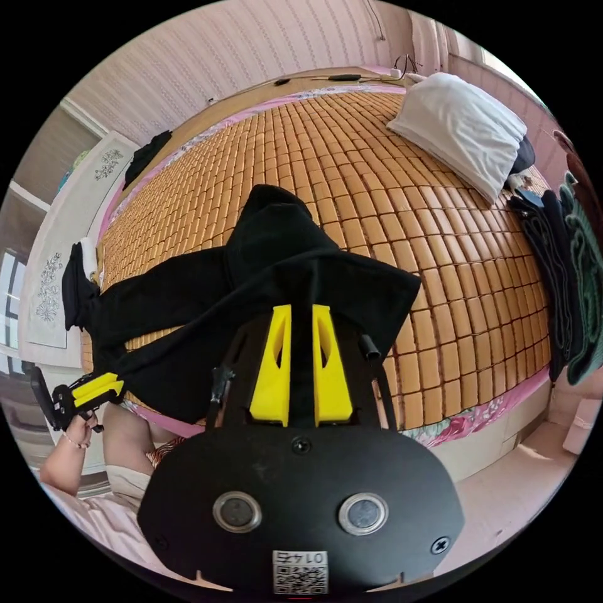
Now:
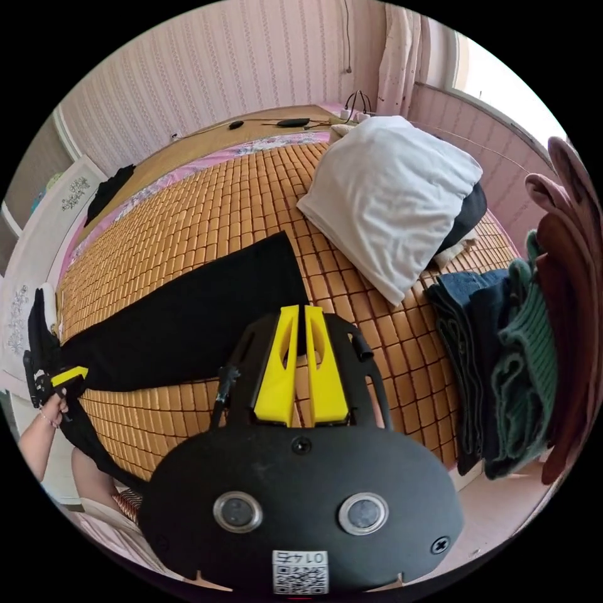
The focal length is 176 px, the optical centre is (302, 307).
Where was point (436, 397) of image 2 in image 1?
[533, 288]
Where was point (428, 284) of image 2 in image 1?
[508, 197]
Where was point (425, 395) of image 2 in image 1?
[527, 282]
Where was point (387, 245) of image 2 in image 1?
[479, 155]
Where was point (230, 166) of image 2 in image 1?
[299, 104]
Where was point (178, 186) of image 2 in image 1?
[241, 124]
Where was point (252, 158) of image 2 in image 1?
[319, 99]
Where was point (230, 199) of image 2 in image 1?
[313, 123]
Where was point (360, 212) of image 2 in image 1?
[453, 129]
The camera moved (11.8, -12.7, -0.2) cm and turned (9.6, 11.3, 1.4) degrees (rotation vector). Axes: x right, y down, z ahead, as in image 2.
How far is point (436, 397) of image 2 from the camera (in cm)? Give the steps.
Match in image 1: (533, 288)
Lens distortion: too large to triangulate
Depth ≈ 16.9 cm
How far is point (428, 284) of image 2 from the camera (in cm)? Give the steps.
Match in image 1: (508, 197)
Lens distortion: too large to triangulate
Depth ≈ 22.4 cm
